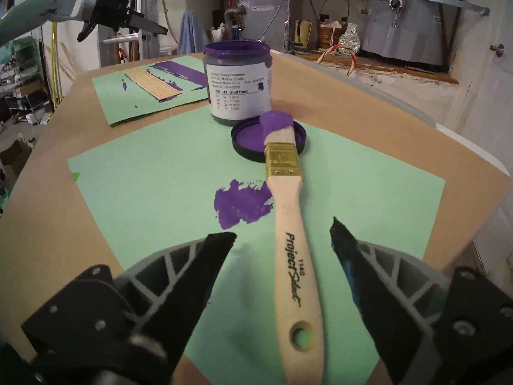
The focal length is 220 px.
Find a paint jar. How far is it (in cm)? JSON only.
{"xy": [238, 66], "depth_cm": 20.5}
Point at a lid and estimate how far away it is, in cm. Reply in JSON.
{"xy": [246, 136], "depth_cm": 22.0}
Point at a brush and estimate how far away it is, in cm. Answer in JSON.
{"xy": [297, 310], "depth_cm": 9.5}
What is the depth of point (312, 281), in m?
0.108
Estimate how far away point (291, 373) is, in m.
0.081
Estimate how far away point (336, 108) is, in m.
0.299
